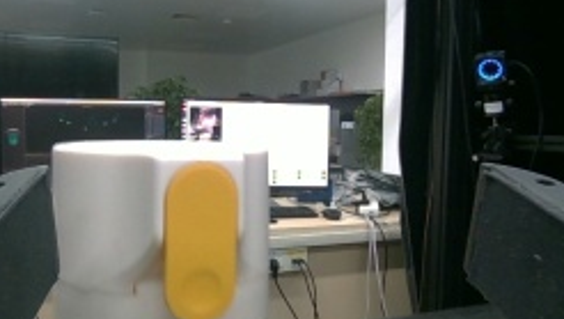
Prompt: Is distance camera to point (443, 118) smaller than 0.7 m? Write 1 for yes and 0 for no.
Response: 0

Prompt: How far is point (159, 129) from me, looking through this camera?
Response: Roughly 212.0 cm from the viewpoint.

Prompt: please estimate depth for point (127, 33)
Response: Point (127, 33) sits about 564.8 cm away.

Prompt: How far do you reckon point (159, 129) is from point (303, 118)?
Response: Somewhere around 62.3 cm.

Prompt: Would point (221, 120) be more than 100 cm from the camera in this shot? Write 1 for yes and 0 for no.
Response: 1

